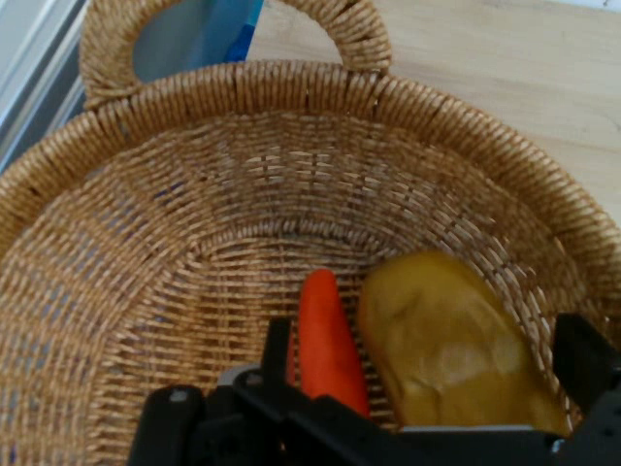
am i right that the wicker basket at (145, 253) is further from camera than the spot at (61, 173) Yep
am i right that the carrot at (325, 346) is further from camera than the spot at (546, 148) Nope
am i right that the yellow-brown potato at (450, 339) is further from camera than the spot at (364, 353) Nope
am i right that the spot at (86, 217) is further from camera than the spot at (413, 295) Yep
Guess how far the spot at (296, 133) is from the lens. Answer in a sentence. The depth of the spot at (296, 133) is 23.7 centimetres.
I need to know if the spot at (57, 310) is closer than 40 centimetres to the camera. Yep
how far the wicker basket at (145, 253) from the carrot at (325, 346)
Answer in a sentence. distance from the wicker basket at (145, 253) to the carrot at (325, 346) is roughly 9.5 centimetres
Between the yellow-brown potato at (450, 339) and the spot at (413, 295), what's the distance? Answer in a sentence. The segment joining the yellow-brown potato at (450, 339) and the spot at (413, 295) has a length of 1.9 centimetres.
